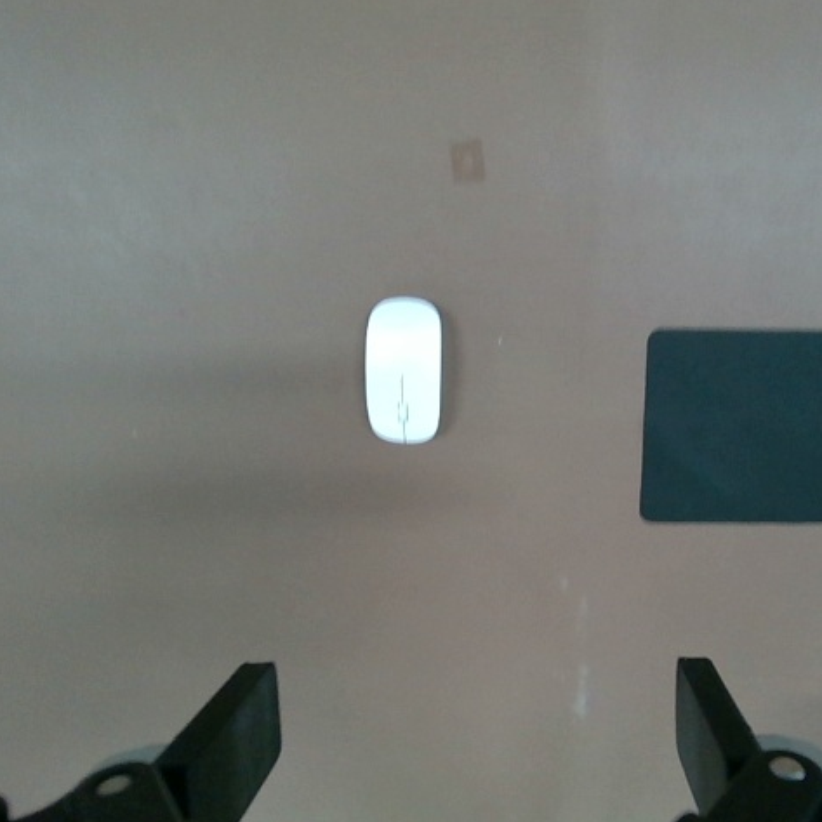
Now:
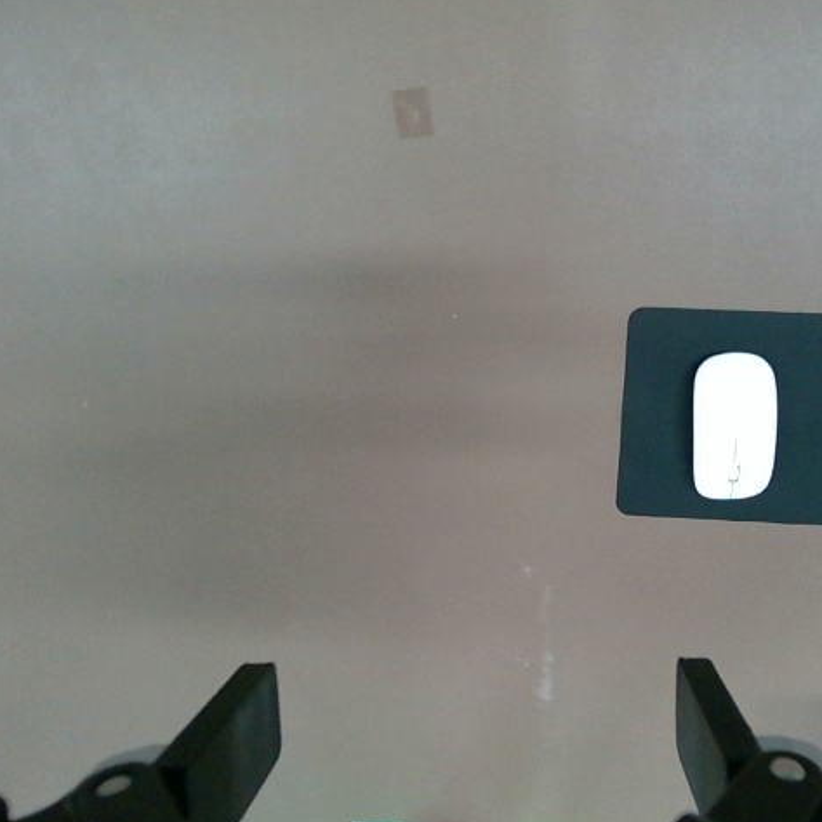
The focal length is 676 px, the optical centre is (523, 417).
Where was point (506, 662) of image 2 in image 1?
[542, 676]
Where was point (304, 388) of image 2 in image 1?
[356, 411]
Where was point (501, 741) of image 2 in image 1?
[535, 759]
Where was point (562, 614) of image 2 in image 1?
[595, 624]
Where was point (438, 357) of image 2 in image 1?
[484, 378]
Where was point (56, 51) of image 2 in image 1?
[144, 106]
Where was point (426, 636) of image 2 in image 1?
[464, 653]
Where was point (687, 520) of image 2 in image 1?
[706, 525]
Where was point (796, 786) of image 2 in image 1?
on the gripper
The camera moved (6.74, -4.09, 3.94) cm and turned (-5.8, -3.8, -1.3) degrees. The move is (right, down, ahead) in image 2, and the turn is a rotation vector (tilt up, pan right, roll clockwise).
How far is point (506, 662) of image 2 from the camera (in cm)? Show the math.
In image 1: (542, 676)
Lens distortion: small
Without the rotation = (542, 676) rotated by (5.8, 3.8, 1.3) degrees = (581, 602)
Shift in x = 581 − 506 = 75 px
Pixels from centre = 581 − 523 = 58 px
Depth = (focal length × move right − pixels from centre × move ahead) ÷ shift = (676 × 6.74 − 58 × 3.94) ÷ 75 = (4556.24 − 228.52) ÷ 75 = 4327.72 ÷ 75 = 57.7 cm
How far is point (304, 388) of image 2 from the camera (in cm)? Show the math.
In image 1: (356, 411)
Lens distortion: small
Without the rotation = (356, 411) rotated by (5.8, 3.8, 1.3) degrees = (403, 340)
Shift in x = 403 − 304 = 99 px
Pixels from centre = 403 − 523 = -120 px
Depth = (focal length × move right − pixels from centre × move ahead) ÷ shift = (676 × 6.74 − (-120) × 3.94) ÷ 99 = (4556.24 − (-472.8)) ÷ 99 = 5029.04 ÷ 99 = 50.8 cm
